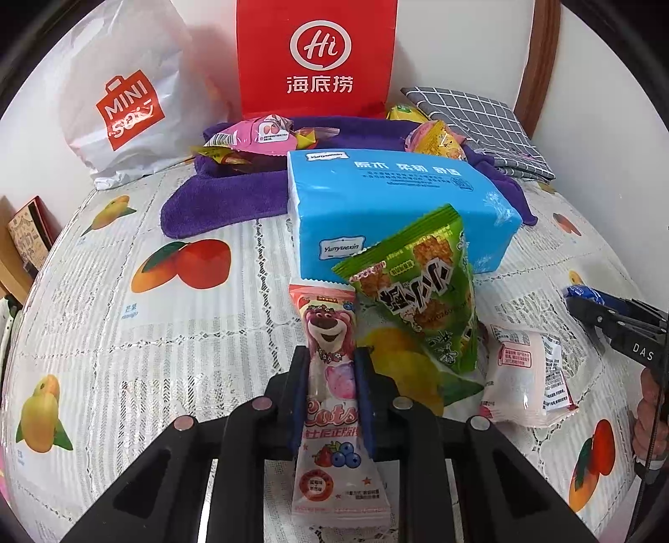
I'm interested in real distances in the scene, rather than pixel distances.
Query: What's the distance between the spot at pixel (x=128, y=338) and the spot at pixel (x=212, y=236)?
Result: 10cm.
Query: The spot at pixel (x=212, y=236) — depth?
Result: 18cm.
Query: Estimate how far from the lens the spot at pixel (x=534, y=186) is.
Result: 34cm.
Query: How far is the spot at pixel (x=526, y=153) to the spot at pixel (x=376, y=385)?
Result: 61cm.
Query: The spot at pixel (x=128, y=338) vs the spot at pixel (x=526, y=153): is the first one farther from the camera? Answer yes or no.
Result: No.
Query: Checking: how far is the spot at pixel (x=489, y=381) from the spot at pixel (x=534, y=186)?
Result: 45cm.
